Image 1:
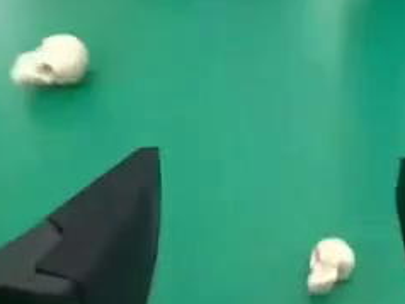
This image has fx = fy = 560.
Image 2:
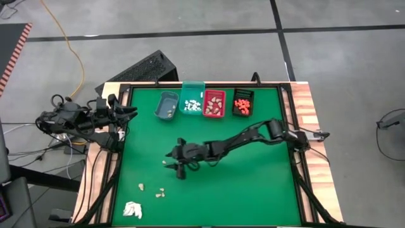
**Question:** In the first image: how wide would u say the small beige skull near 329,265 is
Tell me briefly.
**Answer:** The real width of the small beige skull near 329,265 is roughly 1.5 centimetres.

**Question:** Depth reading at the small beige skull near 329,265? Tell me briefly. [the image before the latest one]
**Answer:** Along the camera's viewing axis, the small beige skull near 329,265 is 18.3 centimetres out.

